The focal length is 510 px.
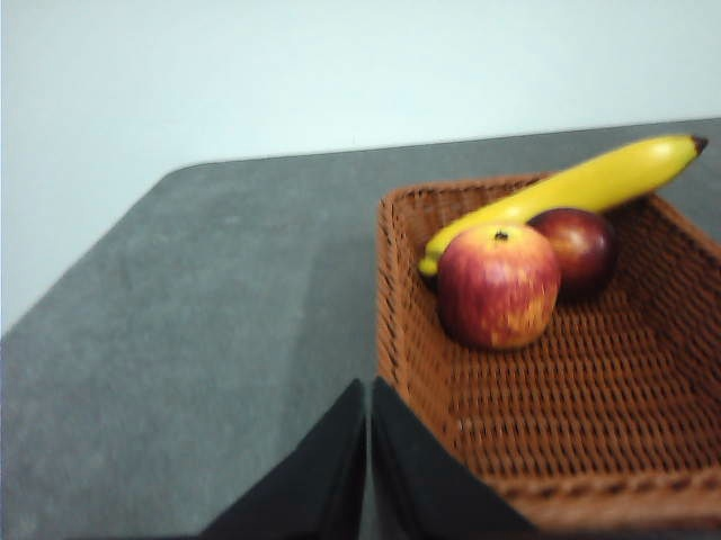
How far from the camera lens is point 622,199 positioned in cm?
34.3

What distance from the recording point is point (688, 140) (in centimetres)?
32.6

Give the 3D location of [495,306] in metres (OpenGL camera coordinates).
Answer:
(0.069, -0.020, -0.278)

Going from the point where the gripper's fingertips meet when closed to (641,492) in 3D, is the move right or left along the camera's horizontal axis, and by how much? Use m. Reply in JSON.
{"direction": "right", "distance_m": 0.090}

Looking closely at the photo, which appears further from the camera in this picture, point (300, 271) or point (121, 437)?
point (300, 271)

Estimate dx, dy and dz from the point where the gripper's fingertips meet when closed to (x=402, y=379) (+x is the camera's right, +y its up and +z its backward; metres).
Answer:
(0.014, -0.018, -0.099)

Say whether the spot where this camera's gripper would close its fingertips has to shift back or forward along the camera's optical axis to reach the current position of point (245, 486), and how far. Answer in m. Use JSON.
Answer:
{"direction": "forward", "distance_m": 0.130}

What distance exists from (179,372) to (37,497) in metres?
0.099

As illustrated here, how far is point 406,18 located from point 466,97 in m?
0.125

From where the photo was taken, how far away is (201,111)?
67.3cm

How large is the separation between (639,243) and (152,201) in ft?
1.712

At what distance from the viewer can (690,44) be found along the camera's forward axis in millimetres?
655

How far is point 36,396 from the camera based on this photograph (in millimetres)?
323

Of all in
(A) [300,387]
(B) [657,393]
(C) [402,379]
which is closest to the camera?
(C) [402,379]

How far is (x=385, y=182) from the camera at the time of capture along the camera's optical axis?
1.961 ft

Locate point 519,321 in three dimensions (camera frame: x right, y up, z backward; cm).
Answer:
(8.3, -2.8, -28.2)

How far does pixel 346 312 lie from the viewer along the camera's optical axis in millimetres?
374

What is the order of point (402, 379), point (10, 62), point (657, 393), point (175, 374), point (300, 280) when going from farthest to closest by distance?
1. point (10, 62)
2. point (300, 280)
3. point (175, 374)
4. point (657, 393)
5. point (402, 379)

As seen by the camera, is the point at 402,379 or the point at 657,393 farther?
the point at 657,393

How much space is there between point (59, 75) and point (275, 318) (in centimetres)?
50.6

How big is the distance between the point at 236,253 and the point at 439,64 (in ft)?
1.226

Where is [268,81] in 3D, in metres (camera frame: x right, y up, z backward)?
(-0.128, 0.243, -0.656)

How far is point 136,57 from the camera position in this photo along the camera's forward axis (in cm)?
64.0

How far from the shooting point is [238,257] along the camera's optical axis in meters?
0.462

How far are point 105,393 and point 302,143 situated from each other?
459 millimetres

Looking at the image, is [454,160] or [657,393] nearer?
[657,393]

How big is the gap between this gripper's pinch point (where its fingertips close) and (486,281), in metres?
0.166
